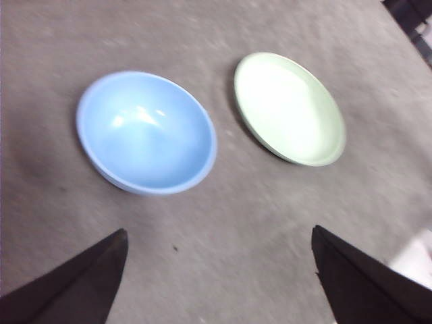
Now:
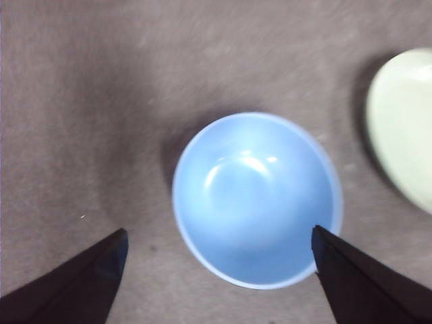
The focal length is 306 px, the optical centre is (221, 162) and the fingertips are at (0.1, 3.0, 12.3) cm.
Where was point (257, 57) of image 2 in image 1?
[149, 52]
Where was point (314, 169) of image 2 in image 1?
[196, 119]
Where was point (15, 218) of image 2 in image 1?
out of view
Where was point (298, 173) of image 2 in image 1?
[184, 124]
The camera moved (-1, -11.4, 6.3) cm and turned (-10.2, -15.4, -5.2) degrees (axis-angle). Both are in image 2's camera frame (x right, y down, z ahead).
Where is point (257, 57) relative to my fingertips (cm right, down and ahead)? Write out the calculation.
Same point in image 1: (149, 52)
Lens distortion: small
With the camera's turn undone = (149, 52) rotated by (10.2, 15.4, 5.2) degrees = (244, -14)
Parallax in y = -14 - 57 = -71 px
Pixels from centre = -14 - 162 = -176 px
Depth = (focal length * move down - pixels from centre * move ahead) / parallax = (306 * (-11.4) - (-176) * 6.3) / (-71) = (-3488.4 - (-1108.8)) / (-71) = -2379.6 / (-71) = 33.5 cm
Right of the camera = (x - centre x) * depth / focal length = (257 - 221) * 33.5 / 306 = 3.9 cm
Down from the camera = (y - centre y) * depth / focal length = (57 - 162) * 33.5 / 306 = -11.5 cm
From the fingertips = (right, down, depth) - fingertips = (3.9, -11.5, 33.5) - (0.1, 3.0, 12.3) = (3.8, -14.5, 21.2) cm
Between the fingers? no
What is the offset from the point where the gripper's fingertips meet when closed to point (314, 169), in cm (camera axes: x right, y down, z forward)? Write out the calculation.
Same point in image 1: (196, 119)
Lens distortion: small
With the camera's turn undone = (196, 119) rotated by (10.2, 15.4, 5.2) degrees = (287, 62)
Parallax in y = 62 - 169 = -107 px
Pixels from centre = 62 - 162 = -100 px
Depth = (focal length * move down - pixels from centre * move ahead) / parallax = (306 * (-11.4) - (-100) * 6.3) / (-107) = (-3488.4 - (-630)) / (-107) = -2858.4 / (-107) = 26.7 cm
Right of the camera = (x - centre x) * depth / focal length = (314 - 221) * 26.7 / 306 = 8.1 cm
Down from the camera = (y - centre y) * depth / focal length = (169 - 162) * 26.7 / 306 = 0.6 cm
From the fingertips = (right, down, depth) - fingertips = (8.1, 0.6, 26.7) - (0.1, 3.0, 12.3) = (8.0, -2.4, 14.4) cm
Between the fingers? no
